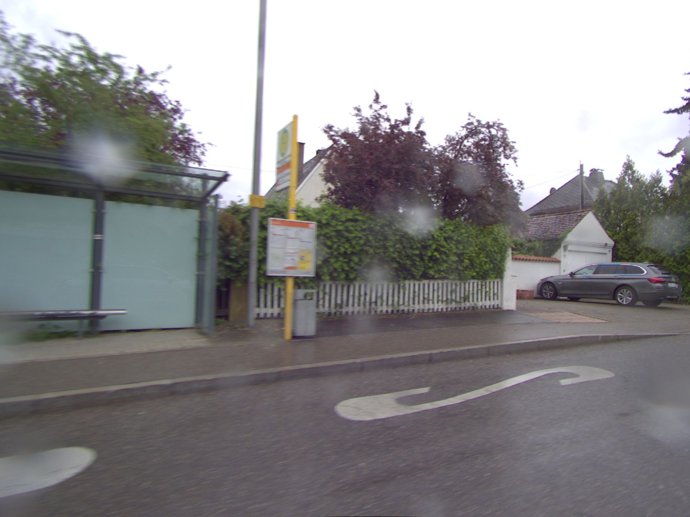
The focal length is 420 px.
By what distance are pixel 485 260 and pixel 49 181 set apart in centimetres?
862

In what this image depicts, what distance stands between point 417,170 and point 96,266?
21.3 feet

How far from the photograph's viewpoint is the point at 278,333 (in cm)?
707

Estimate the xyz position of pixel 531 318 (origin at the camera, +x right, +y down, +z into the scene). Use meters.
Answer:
(4.24, 1.30, 9.37)

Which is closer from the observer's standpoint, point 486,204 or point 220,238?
point 220,238

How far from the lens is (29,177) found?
638cm

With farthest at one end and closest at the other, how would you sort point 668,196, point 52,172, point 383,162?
point 668,196
point 383,162
point 52,172

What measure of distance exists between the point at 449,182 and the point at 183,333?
656cm

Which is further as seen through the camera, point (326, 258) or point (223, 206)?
point (326, 258)

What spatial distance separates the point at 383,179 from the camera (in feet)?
31.1

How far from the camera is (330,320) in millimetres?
8672

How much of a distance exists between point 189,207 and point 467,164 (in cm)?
643

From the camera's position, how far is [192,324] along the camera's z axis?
24.4 feet

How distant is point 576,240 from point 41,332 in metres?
19.3

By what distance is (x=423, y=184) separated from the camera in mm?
10171

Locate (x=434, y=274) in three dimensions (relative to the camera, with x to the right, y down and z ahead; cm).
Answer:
(207, 36, 967)

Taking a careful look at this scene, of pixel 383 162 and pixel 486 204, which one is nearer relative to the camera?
pixel 383 162

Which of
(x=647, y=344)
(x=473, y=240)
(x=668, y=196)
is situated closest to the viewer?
(x=647, y=344)

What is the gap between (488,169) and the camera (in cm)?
1104

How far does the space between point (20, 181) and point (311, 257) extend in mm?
4226

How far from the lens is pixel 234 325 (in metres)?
7.76

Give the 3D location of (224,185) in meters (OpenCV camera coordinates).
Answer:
(-2.04, -1.18, 7.35)

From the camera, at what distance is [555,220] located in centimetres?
1952
